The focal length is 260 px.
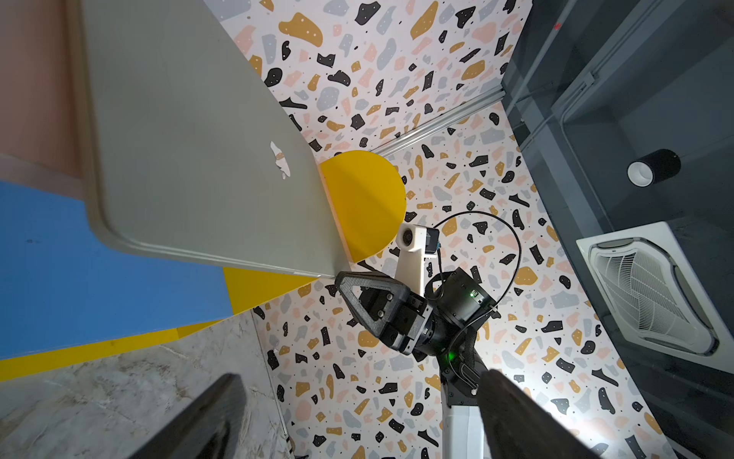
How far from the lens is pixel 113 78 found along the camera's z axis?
0.099m

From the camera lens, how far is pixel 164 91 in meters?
0.126

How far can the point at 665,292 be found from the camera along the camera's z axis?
1.566m

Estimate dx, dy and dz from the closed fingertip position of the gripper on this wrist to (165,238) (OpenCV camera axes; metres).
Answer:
(-0.077, -0.051, 0.005)

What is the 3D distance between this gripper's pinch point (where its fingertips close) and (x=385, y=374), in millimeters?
746

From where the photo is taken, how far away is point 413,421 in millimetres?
740

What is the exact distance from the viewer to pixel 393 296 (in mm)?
296

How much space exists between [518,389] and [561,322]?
82.4 cm

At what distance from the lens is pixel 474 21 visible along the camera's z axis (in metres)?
0.509

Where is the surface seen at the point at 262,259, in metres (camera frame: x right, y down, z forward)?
(-0.062, 0.012, 0.159)

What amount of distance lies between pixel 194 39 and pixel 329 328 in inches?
29.22

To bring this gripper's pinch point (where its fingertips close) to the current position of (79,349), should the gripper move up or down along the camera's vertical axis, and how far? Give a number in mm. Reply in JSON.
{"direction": "down", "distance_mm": 99}

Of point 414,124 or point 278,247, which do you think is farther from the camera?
point 414,124

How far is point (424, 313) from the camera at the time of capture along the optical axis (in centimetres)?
28.9

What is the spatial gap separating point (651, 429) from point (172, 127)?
3.466 feet

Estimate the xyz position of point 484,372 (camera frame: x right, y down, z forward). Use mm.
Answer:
(44, 45, 92)

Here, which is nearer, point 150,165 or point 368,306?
point 150,165

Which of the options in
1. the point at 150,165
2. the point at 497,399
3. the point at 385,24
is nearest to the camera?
the point at 497,399

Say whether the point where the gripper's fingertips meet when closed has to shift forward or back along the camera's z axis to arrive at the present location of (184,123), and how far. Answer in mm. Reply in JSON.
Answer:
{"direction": "forward", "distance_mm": 37}

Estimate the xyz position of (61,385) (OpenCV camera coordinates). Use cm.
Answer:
(-41.2, 18.7, 35.1)

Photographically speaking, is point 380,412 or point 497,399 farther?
point 380,412

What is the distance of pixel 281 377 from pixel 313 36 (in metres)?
0.833

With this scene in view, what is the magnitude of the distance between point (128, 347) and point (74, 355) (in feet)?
0.226

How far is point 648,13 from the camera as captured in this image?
59.68 inches

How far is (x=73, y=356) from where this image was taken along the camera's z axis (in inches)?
14.37

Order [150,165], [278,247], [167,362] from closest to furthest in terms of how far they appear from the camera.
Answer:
[150,165] < [278,247] < [167,362]

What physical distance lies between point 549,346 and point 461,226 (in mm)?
387
